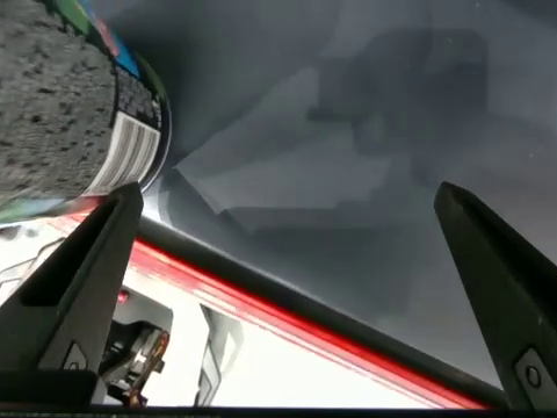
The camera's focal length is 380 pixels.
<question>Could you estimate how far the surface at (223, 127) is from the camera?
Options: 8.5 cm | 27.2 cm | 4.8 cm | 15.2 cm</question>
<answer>15.2 cm</answer>
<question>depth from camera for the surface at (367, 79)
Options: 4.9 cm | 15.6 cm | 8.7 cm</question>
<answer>15.6 cm</answer>
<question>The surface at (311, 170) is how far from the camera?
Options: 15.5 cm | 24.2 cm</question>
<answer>15.5 cm</answer>
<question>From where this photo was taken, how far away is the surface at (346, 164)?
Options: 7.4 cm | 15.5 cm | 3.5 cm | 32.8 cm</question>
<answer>15.5 cm</answer>
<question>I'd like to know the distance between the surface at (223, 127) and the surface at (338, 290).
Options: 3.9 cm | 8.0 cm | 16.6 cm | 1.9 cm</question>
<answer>8.0 cm</answer>
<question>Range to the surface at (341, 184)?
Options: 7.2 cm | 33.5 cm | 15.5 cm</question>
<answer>15.5 cm</answer>
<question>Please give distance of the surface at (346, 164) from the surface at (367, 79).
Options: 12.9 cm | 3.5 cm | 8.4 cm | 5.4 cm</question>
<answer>3.5 cm</answer>
